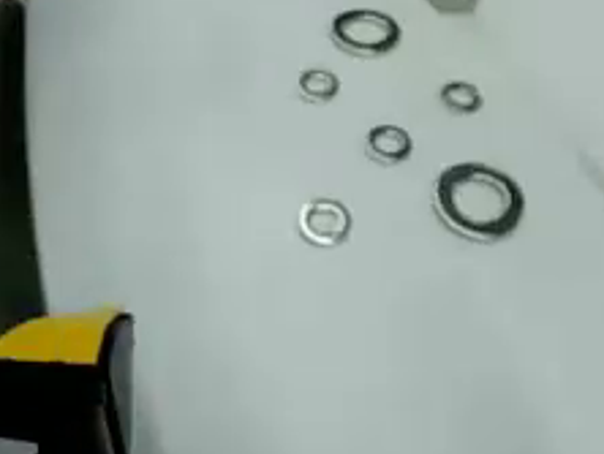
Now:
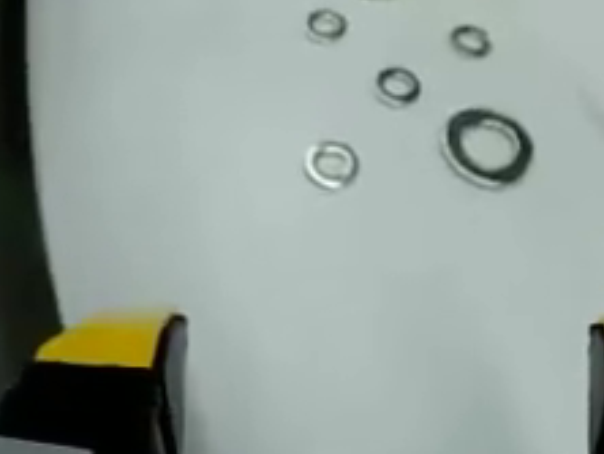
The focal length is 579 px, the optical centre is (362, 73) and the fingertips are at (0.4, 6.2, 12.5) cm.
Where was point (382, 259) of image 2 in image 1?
[374, 313]
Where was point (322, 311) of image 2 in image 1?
[316, 364]
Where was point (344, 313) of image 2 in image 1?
[337, 367]
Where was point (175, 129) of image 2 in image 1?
[171, 186]
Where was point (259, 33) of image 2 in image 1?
[254, 91]
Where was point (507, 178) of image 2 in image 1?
[498, 230]
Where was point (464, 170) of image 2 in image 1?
[455, 224]
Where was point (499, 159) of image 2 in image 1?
[489, 212]
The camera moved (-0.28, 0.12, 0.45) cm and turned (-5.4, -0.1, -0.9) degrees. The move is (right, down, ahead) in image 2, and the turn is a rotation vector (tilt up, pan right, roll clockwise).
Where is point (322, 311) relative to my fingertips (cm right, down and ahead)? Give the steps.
Same point in image 1: (316, 364)
Lens distortion: too large to triangulate
Depth by eye ≈ 16.5 cm
Right of the camera ≈ -1.2 cm
Down from the camera ≈ 7.2 cm
From the fingertips = (right, down, depth) - fingertips = (-1.2, 7.2, 16.5) - (0.4, 6.2, 12.5) = (-1.6, 1.0, 4.0) cm
Between the fingers? no
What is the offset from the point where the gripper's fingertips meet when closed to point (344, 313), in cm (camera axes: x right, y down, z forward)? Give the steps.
Same point in image 1: (337, 367)
Lens distortion: too large to triangulate
Depth by eye ≈ 16.5 cm
Right of the camera ≈ -0.6 cm
Down from the camera ≈ 7.3 cm
From the fingertips = (right, down, depth) - fingertips = (-0.6, 7.3, 16.5) - (0.4, 6.2, 12.5) = (-1.0, 1.1, 4.0) cm
Between the fingers? no
